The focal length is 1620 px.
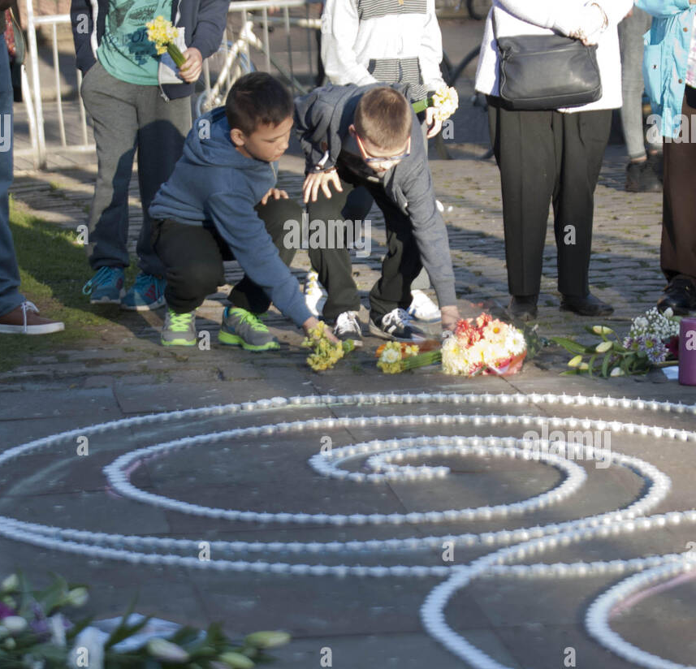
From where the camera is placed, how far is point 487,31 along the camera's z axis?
684 cm

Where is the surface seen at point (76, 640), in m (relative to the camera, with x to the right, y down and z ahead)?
(-0.60, 0.67, 3.59)

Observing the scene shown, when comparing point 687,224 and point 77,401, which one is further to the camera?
point 687,224

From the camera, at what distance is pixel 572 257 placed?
694 centimetres

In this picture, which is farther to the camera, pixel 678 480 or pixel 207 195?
pixel 207 195

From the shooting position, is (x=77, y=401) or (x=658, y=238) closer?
(x=77, y=401)

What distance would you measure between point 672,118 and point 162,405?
2601mm

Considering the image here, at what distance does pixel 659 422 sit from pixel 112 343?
2.30 metres

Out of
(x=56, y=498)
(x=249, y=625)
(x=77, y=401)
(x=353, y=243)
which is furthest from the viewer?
(x=353, y=243)

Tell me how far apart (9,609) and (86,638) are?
0.23 metres

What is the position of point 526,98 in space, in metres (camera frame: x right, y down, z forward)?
(0.72, -0.95, 6.54)

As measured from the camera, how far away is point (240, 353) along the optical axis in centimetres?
649

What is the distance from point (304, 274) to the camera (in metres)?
7.83

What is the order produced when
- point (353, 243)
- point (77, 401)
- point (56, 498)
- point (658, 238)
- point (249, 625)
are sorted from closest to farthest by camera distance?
point (249, 625), point (56, 498), point (77, 401), point (353, 243), point (658, 238)

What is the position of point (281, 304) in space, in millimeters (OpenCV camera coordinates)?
(-251, -115, 6114)

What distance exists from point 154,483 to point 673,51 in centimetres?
321

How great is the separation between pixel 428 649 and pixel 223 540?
34.8 inches

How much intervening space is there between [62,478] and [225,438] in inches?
25.1

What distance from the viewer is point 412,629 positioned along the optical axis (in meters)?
3.81

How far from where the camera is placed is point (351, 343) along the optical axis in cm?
623

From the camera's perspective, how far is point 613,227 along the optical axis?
889 centimetres

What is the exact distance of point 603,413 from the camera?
5.65m

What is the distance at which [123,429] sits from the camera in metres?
5.43
